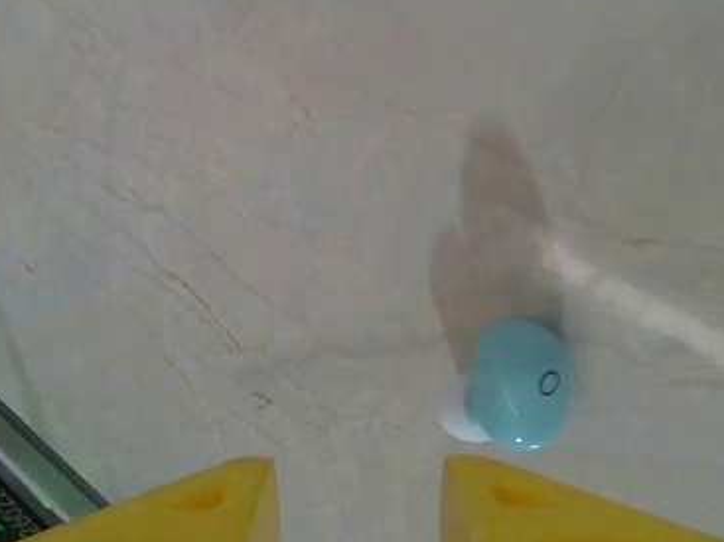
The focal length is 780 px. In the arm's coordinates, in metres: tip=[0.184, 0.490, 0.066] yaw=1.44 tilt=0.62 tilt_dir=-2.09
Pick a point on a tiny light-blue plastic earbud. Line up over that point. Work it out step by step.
Tiny light-blue plastic earbud: pixel (517, 399)
Going straight down, the gripper lands at: (495, 368)
Error right in the image ≈ 0.005 m
Error up in the image ≈ -0.004 m
Image right, in the arm's axes = (cos(yaw), sin(yaw)) = (cos(1.44), sin(1.44)) = (0.130, 0.991)
Image up, in the arm's axes = (-sin(yaw), cos(yaw)) = (-0.991, 0.130)
Move = error right · image right + error up · image up = 0.005 · (0.130, 0.991) + (-0.004) · (-0.991, 0.130) = (0.005, 0.004) m
Target = tip + move = (0.184, 0.490) + (0.005, 0.004) = (0.189, 0.494) m
Length of the move = √(0.005² + 0.004²) = 0.006 m
Lined up before the move (within 0.02 m)? 0.006 < 0.02, so yes
